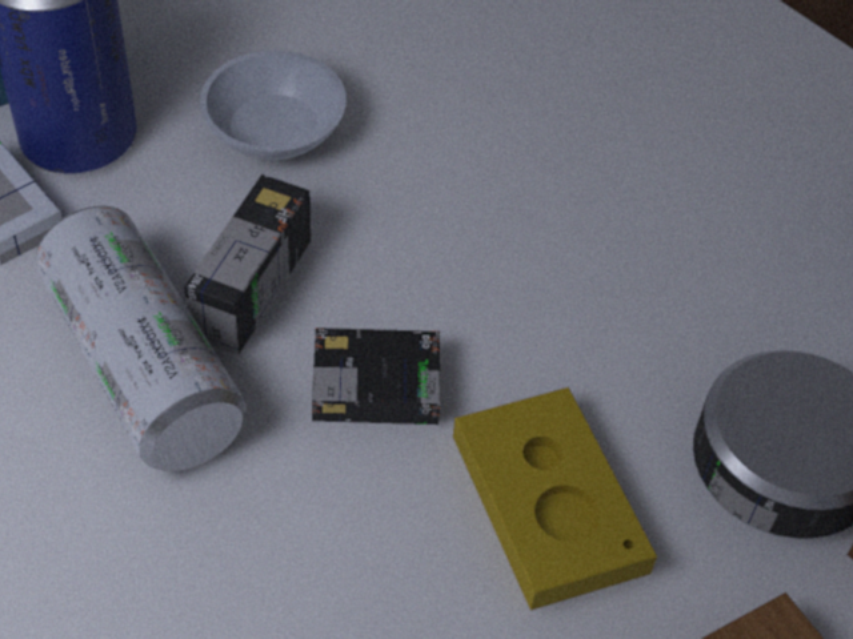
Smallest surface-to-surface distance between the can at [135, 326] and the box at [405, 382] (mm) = 32
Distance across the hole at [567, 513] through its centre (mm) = 29
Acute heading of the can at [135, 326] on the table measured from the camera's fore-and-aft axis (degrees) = 35
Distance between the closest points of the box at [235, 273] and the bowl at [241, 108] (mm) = 30
